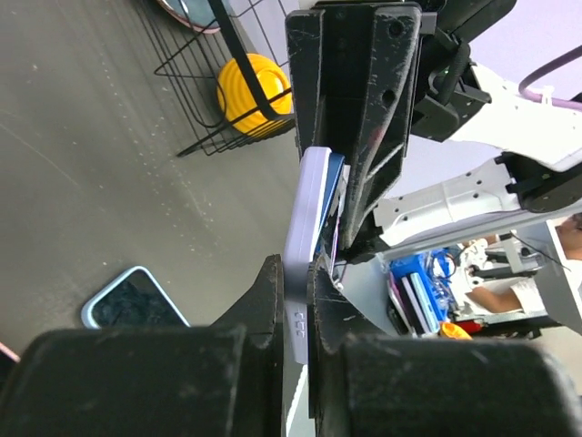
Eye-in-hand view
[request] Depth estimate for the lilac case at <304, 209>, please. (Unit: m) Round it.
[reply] From the viewpoint of this photo, the lilac case at <304, 209> is 0.14 metres away.
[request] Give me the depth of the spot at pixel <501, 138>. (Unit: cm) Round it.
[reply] Looking through the camera, the spot at pixel <501, 138> is about 36 centimetres away.
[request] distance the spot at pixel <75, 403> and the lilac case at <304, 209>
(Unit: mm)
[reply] Measured point to point, the spot at pixel <75, 403> and the lilac case at <304, 209> are 117 millimetres apart.
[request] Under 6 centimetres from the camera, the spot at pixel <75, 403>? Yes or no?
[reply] Yes
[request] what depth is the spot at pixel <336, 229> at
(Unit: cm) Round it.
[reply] The range from the camera to the spot at pixel <336, 229> is 19 centimetres.
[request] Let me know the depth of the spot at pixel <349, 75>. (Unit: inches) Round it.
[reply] The distance from the camera to the spot at pixel <349, 75> is 8 inches.
